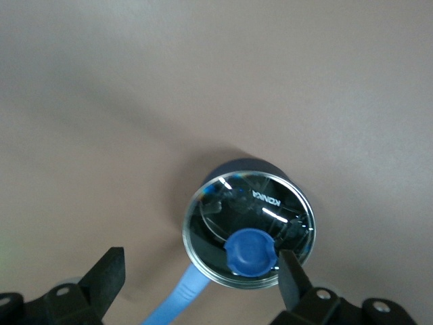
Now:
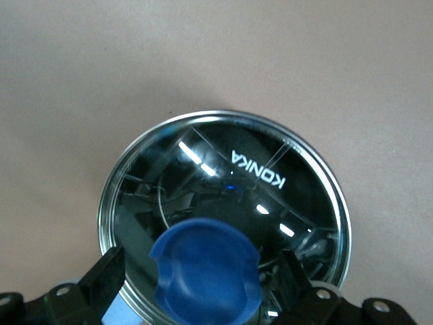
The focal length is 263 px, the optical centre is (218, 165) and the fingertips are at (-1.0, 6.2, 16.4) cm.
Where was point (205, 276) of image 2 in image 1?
[249, 254]
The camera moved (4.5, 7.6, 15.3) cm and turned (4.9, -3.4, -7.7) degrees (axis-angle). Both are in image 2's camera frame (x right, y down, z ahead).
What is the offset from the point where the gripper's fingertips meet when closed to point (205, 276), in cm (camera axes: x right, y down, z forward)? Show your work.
Same point in image 1: (249, 254)
Lens distortion: small
With the camera's turn undone = (249, 254) rotated by (-4.9, 3.4, 7.7) degrees = (252, 285)
Disparity in x = 252 − 205 = 47 px
Pixels from centre = 252 − 218 = 34 px
Depth = (focal length × move right − pixels from centre × move ahead) ÷ disparity = (263 × 4.5 − 34 × 15.3) ÷ 47 = (1183.5 − 520.2) ÷ 47 = 663.3 ÷ 47 = 14.1 cm
Right of the camera = (x − centre x) × depth ÷ focal length = (205 − 218) × 14.1 ÷ 263 = -0.7 cm
Down from the camera = (y − centre y) × depth ÷ focal length = (276 − 165) × 14.1 ÷ 263 = 6.0 cm
Offset = (right, down, depth) − fingertips = (-0.7, 6.0, 14.1) − (-1.0, 6.2, 16.4) = (0.3, -0.2, -2.3) cm
Between the fingers? yes
